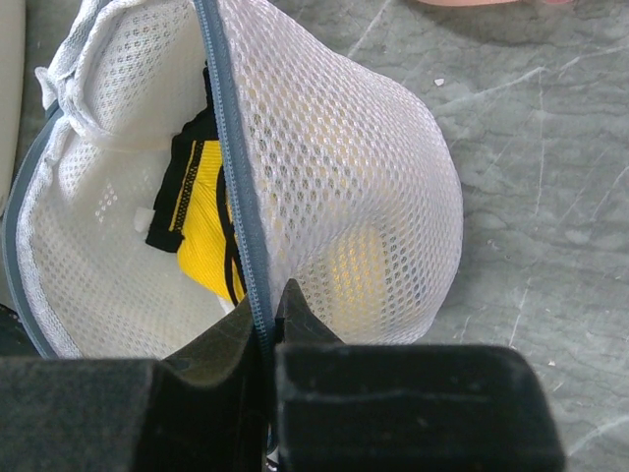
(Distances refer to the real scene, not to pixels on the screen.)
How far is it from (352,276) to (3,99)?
1.048 ft

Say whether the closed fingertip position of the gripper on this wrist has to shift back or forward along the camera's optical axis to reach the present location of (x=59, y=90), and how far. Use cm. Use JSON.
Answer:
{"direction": "forward", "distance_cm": 2.1}

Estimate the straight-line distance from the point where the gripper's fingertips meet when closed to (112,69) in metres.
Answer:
0.109

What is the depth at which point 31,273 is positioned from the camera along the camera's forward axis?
0.588 feet

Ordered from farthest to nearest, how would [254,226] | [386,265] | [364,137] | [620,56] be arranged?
[620,56], [386,265], [364,137], [254,226]

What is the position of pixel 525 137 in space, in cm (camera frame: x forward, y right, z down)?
(21.1, 10.2, -4.8)

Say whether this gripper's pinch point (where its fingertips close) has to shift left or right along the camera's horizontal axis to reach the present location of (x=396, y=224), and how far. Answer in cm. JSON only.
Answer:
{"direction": "right", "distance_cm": 4.2}

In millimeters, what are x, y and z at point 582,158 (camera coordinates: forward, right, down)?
(204, 125, -36)

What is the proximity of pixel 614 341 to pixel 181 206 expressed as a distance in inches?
8.84

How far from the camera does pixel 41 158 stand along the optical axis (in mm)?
190

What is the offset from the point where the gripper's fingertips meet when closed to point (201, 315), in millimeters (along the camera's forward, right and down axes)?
(70, -46, 23)

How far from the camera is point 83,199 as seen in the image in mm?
198

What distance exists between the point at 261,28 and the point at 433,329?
177 mm

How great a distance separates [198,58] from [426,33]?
118 millimetres

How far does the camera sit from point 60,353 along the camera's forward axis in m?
0.175

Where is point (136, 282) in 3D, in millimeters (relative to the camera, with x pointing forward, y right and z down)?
(211, -90, 24)

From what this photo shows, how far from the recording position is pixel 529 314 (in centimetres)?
21.8

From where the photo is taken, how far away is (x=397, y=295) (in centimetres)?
17.0

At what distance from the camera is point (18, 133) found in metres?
0.331

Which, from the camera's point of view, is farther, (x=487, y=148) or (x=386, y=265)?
(x=487, y=148)

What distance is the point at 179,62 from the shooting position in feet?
0.581

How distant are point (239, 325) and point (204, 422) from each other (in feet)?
0.157

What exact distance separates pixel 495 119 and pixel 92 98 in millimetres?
187

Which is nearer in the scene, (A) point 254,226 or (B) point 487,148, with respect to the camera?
(A) point 254,226

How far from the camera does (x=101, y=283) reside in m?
0.200

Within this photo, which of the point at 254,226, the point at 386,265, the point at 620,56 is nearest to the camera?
the point at 254,226

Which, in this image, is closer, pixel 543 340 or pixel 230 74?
pixel 230 74
